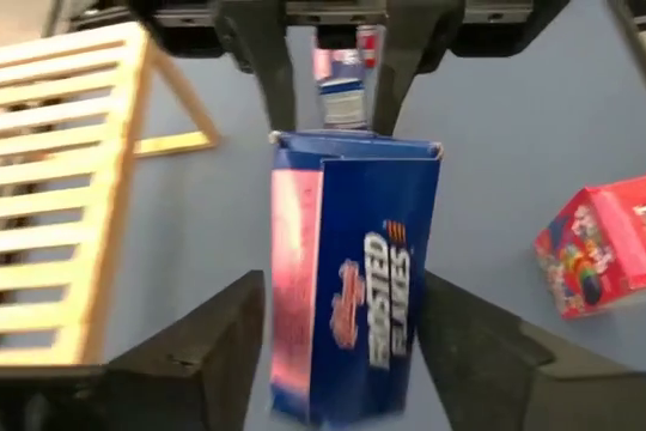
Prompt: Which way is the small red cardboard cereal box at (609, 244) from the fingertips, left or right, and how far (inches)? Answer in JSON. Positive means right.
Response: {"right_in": 7.1}

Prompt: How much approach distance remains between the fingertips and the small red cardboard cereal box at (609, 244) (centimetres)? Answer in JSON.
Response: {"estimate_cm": 12.4}

